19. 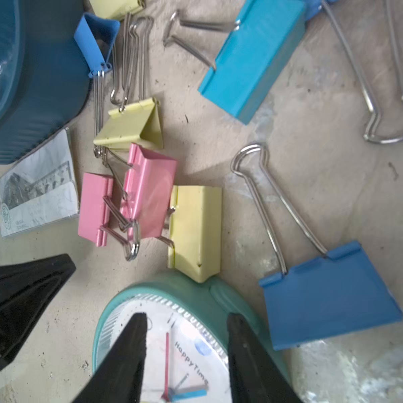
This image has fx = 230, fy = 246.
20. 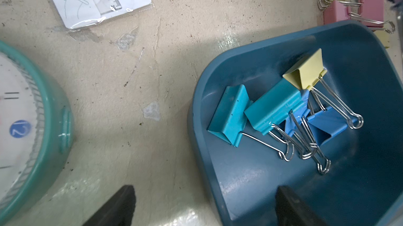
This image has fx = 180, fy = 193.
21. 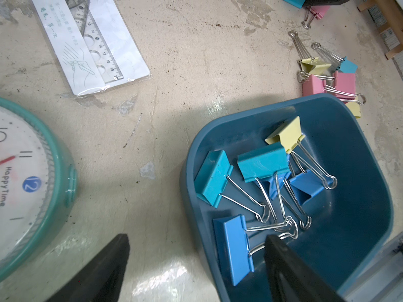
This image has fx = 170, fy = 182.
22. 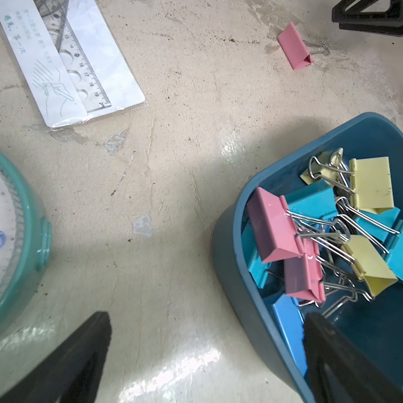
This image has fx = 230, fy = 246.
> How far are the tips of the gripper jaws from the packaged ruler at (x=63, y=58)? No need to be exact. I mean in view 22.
roughly 8 inches
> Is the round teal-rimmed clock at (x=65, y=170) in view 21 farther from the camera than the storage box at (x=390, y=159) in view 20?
no
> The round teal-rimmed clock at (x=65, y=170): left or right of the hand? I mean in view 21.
left
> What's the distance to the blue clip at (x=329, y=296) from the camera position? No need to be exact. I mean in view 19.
roughly 4 inches
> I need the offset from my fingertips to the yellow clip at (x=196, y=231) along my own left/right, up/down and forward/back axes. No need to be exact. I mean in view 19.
right: 0 inches, then up: 1 inch, then forward: 2 inches
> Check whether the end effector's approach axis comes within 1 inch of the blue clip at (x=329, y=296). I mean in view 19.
no
